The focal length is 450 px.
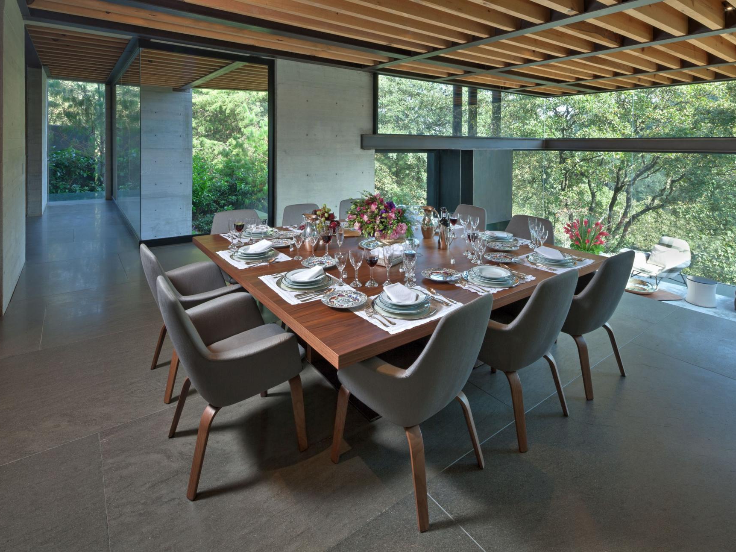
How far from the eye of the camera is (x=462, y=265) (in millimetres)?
2652

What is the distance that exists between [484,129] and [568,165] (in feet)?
6.48

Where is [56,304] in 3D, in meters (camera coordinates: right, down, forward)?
(-2.64, 0.24, 3.90)

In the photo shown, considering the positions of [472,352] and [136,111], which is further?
[136,111]

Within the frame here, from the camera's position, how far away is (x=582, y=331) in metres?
2.49

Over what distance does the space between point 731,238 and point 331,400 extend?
7031mm

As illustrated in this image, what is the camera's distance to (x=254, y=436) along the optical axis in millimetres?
2177

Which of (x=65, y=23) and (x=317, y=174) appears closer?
(x=65, y=23)

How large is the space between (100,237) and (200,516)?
239 inches

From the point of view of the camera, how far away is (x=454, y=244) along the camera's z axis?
10.8ft

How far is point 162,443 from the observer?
211 centimetres

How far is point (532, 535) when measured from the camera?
64.3 inches

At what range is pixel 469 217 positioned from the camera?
10.7 feet

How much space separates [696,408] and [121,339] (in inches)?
143

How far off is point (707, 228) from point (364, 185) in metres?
5.27

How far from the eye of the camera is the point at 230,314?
7.67 ft

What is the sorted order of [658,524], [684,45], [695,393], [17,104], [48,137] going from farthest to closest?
[48,137]
[684,45]
[17,104]
[695,393]
[658,524]

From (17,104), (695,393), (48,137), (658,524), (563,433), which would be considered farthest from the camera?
(48,137)

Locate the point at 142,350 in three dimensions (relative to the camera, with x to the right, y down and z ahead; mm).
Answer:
(-1501, 497, 3059)

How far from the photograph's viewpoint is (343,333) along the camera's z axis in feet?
5.55

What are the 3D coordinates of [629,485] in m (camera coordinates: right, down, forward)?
(1.09, 0.88, 1.88)

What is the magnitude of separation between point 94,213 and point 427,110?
648cm

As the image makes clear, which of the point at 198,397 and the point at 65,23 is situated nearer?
the point at 198,397
